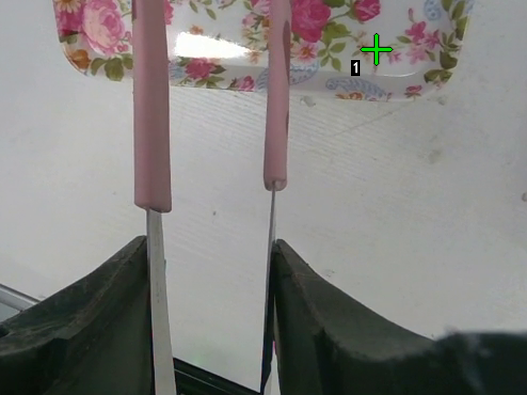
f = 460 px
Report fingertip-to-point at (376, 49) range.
15.4 cm

